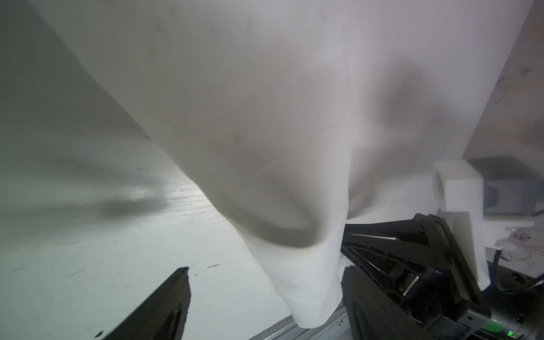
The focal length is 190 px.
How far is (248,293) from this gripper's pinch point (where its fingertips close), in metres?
0.117

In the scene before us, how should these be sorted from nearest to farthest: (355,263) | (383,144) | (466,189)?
1. (466,189)
2. (355,263)
3. (383,144)

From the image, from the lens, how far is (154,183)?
0.364 feet

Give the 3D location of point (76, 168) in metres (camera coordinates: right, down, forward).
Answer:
(-0.092, 0.000, 0.090)

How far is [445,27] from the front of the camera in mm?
229

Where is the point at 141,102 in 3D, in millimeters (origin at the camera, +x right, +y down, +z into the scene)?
(-65, -31, 96)

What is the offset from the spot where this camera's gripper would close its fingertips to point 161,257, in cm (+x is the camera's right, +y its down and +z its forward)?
(-7.3, 0.6, 3.3)

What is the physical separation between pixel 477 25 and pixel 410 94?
0.581 ft

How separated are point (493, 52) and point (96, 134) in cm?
59.6

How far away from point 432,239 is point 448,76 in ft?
0.792

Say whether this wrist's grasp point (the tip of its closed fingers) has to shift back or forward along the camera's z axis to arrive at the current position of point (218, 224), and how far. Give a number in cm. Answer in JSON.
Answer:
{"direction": "forward", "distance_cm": 4.8}

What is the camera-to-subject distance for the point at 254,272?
0.184 metres

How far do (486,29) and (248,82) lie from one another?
43.0 centimetres

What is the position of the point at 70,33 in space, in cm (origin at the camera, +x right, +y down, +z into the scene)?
(-8.0, -5.1, 7.6)

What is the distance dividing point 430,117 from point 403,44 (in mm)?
152

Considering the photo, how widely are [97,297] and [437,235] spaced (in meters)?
0.269

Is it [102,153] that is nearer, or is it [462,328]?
[102,153]

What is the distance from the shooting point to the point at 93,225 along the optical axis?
0.333ft

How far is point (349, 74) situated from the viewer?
0.540 feet

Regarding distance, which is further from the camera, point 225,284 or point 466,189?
point 225,284

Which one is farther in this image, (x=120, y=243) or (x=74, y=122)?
(x=120, y=243)

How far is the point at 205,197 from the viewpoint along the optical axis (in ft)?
0.431

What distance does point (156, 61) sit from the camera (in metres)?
0.094

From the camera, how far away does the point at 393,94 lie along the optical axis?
211 millimetres

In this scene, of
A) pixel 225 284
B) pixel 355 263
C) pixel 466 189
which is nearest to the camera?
pixel 466 189

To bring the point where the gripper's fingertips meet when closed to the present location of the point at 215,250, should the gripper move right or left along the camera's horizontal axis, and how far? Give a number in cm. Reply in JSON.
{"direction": "left", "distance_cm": 4.3}

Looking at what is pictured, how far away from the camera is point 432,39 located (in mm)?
222
